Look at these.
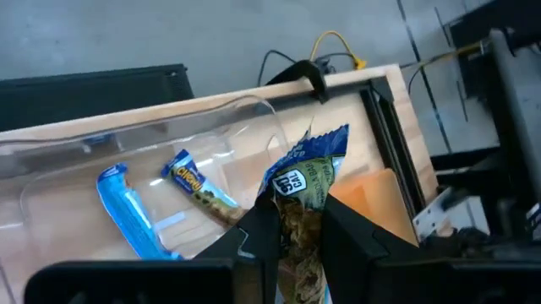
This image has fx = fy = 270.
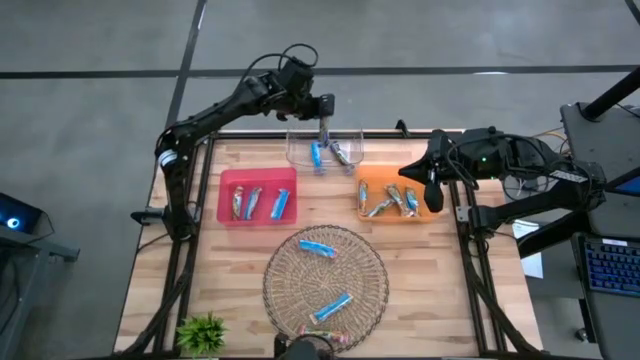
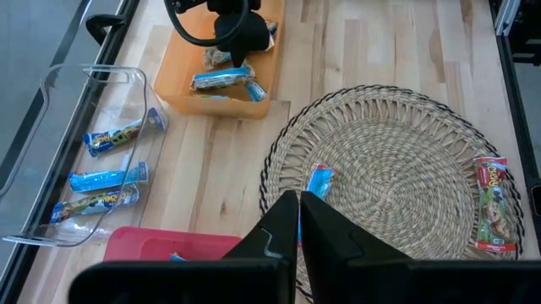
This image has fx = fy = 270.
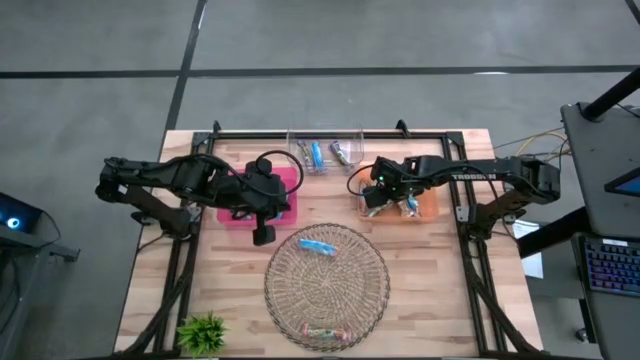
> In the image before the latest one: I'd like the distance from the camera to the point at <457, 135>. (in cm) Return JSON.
{"value_cm": 43.5}
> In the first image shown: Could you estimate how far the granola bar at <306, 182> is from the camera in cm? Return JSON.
{"value_cm": 8.6}
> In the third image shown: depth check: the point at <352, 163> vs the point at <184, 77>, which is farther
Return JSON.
{"value": "point at <184, 77>"}
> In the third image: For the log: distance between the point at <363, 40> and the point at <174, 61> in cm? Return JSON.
{"value_cm": 35.3}
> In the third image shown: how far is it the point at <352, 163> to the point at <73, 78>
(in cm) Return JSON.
{"value_cm": 52.8}
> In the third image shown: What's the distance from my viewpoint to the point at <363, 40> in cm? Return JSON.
{"value_cm": 52.0}
